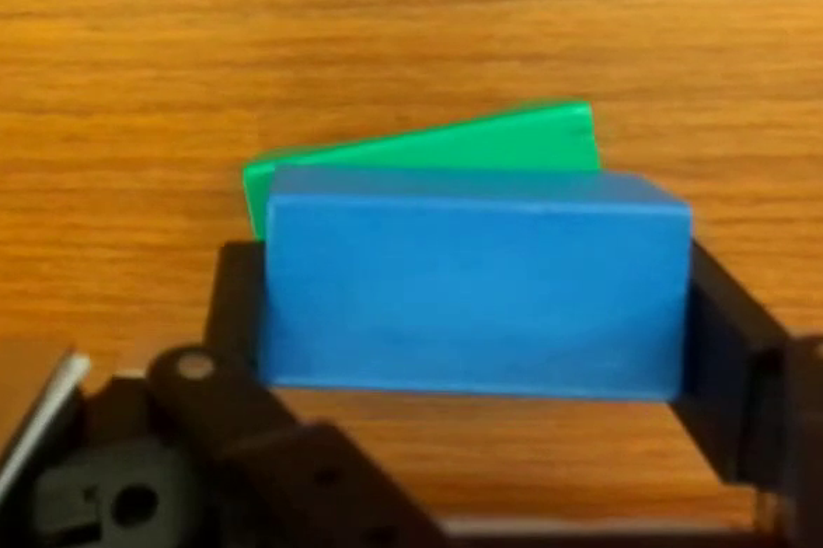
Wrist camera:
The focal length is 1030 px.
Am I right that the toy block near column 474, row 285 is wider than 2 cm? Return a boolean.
True
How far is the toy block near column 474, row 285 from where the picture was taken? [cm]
Measured from the camera, the toy block near column 474, row 285 is 15.1 cm away.
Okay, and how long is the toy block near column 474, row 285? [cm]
Judging from the image, the toy block near column 474, row 285 is about 6.1 cm long.
